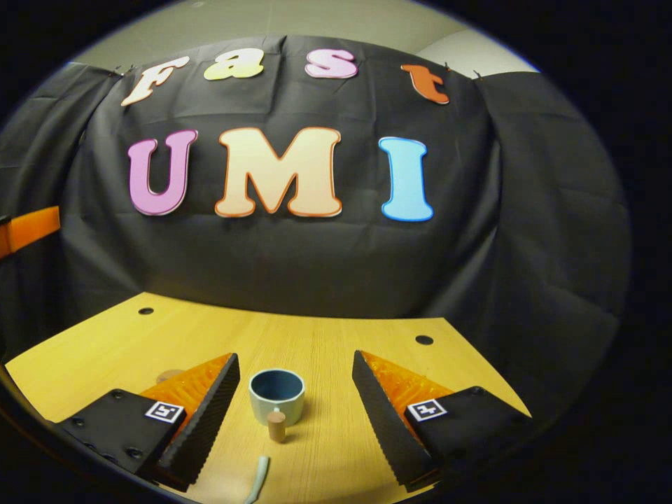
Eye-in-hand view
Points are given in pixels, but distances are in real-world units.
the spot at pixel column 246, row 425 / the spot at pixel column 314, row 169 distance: 69.0cm
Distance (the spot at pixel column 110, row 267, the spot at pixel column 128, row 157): 44.3cm
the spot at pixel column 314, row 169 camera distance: 60.0cm
